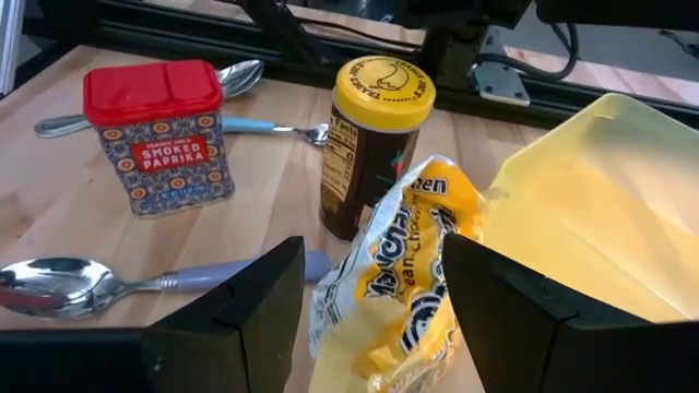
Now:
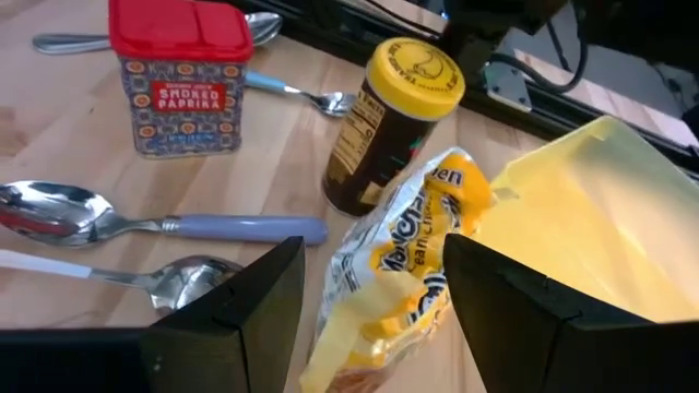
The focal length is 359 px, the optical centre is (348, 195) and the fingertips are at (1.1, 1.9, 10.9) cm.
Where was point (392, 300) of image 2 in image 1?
[375, 330]
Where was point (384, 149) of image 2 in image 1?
[369, 169]
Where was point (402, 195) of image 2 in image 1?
[381, 215]
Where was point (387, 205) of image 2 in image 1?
[365, 227]
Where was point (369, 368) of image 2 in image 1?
out of view
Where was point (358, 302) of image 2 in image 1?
[342, 336]
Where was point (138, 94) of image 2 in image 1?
[121, 159]
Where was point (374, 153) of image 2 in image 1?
[359, 175]
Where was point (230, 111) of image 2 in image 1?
[216, 160]
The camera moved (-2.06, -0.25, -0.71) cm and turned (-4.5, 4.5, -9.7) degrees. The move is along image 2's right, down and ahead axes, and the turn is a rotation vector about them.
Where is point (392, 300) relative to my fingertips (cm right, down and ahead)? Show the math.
Same point in image 1: (375, 330)
Lens distortion: small
Without the rotation = (375, 330) rotated by (4.5, -4.5, 9.7) degrees = (326, 299)
Parallax in x = 326 − 392 = -66 px
Pixels from centre = 326 − 348 = -22 px
Depth = (focal length × move right − pixels from centre × move ahead) / parallax = (359 × (-2.06) − (-22) × (-0.71)) / (-66) = (-739.54 − 15.62) / (-66) = -755.16 / (-66) = 11.4 cm
Right of the camera = (x − centre x) × depth / focal length = (392 − 348) × 11.4 / 359 = 1.4 cm
Down from the camera = (y − centre y) × depth / focal length = (300 − 195) × 11.4 / 359 = 3.3 cm
From the fingertips = (right, down, depth) − fingertips = (1.4, 3.3, 11.4) − (1.1, 1.9, 10.9) = (0.3, 1.4, 0.5) cm
If I closed now, would that point be between the fingertips? maybe
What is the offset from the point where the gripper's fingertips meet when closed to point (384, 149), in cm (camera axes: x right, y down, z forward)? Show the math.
Same point in image 1: (369, 169)
Lens distortion: small
Without the rotation = (369, 169) rotated by (4.5, -4.5, 9.7) degrees = (347, 142)
Parallax in x = 347 − 384 = -37 px
Pixels from centre = 347 − 348 = -1 px
Depth = (focal length × move right − pixels from centre × move ahead) / parallax = (359 × (-2.06) − (-1) × (-0.71)) / (-37) = (-739.54 − 0.71) / (-37) = -740.25 / (-37) = 20.0 cm
Right of the camera = (x − centre x) × depth / focal length = (384 − 348) × 20.0 / 359 = 2.0 cm
Down from the camera = (y − centre y) × depth / focal length = (149 − 195) × 20.0 / 359 = -2.6 cm
From the fingertips = (right, down, depth) − fingertips = (2.0, -2.6, 20.0) − (1.1, 1.9, 10.9) = (0.9, -4.5, 9.1) cm
If I closed now, would that point be between the fingertips? no
